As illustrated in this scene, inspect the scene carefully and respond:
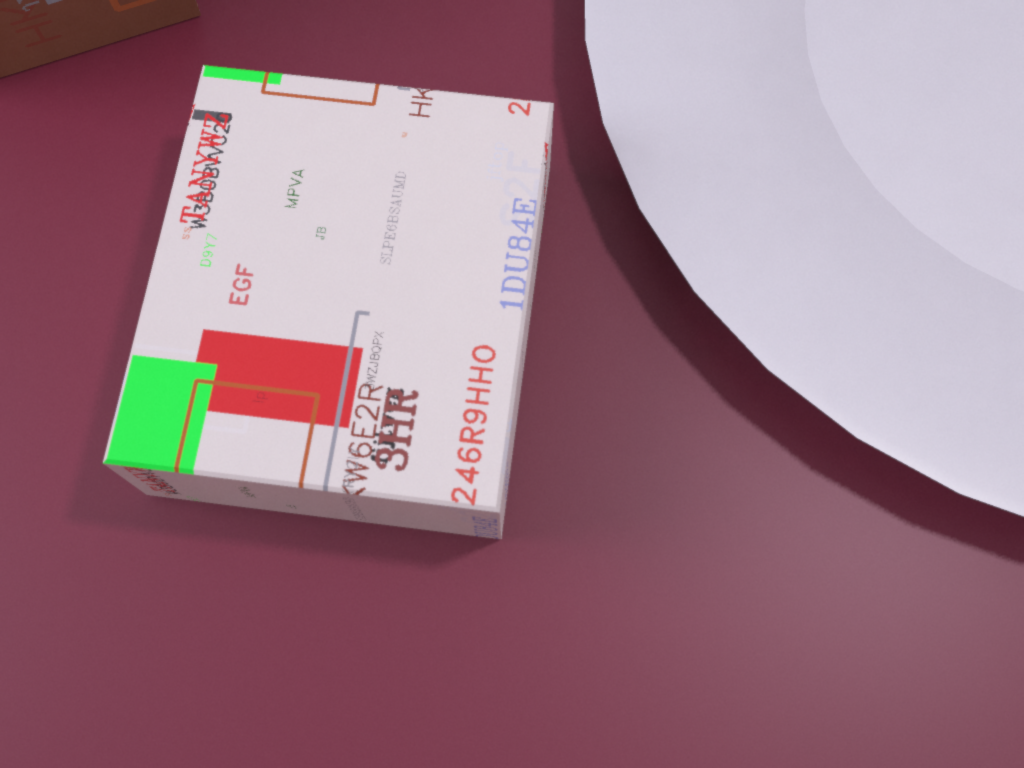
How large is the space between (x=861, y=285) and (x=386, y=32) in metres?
0.13

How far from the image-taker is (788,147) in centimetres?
25.3

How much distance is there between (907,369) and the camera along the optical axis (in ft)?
0.76

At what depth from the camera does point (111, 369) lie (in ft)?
0.81

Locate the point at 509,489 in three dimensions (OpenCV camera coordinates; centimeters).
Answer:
(-0.1, 2.2, 23.6)

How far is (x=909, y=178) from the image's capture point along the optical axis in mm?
255

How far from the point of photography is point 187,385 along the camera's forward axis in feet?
0.70

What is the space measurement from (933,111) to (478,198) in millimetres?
115

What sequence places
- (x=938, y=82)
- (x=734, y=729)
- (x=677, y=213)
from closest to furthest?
(x=734, y=729) → (x=677, y=213) → (x=938, y=82)

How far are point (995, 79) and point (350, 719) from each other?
20.7 centimetres

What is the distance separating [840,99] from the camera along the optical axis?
0.860ft

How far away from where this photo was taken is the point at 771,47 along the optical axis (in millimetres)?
263

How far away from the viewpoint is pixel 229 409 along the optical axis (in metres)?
0.21

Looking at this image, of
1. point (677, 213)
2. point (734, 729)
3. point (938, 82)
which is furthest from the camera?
point (938, 82)

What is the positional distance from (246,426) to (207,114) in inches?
2.75

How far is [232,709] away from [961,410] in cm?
16.0

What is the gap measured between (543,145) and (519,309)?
3.7 cm

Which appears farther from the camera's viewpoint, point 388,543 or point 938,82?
point 938,82

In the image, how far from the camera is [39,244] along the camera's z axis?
0.837 feet

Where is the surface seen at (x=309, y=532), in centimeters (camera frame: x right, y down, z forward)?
(-4.3, 3.1, 23.3)

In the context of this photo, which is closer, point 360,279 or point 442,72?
point 360,279

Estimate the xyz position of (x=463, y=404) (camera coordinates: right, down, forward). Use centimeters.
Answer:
(-0.9, 0.4, 21.3)

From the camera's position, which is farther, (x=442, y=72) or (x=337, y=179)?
(x=442, y=72)
